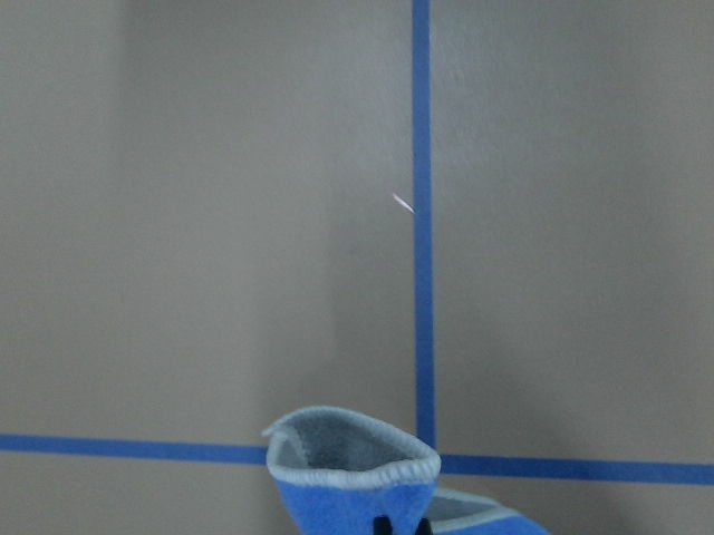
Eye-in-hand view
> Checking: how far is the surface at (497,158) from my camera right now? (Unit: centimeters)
That's 29.3 centimetres.
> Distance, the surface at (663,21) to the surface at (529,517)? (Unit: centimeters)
My estimate is 28.0 centimetres.
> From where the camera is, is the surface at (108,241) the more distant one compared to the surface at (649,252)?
Yes
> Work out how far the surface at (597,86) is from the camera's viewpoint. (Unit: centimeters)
28.8 centimetres or so.
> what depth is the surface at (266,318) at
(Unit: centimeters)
Somewhere near 30.6 centimetres.
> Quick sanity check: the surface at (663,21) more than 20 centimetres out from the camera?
Yes
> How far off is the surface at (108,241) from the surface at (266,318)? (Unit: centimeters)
It's about 11.7 centimetres.
